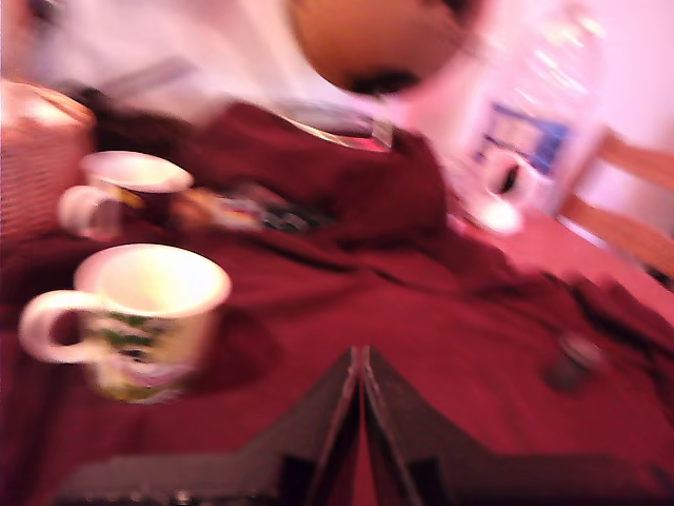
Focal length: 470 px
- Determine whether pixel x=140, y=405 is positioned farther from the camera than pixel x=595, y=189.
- Nope.
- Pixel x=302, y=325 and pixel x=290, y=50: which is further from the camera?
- Pixel x=290, y=50.
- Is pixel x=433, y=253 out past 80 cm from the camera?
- Nope.
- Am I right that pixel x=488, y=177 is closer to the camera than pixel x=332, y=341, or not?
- Nope.
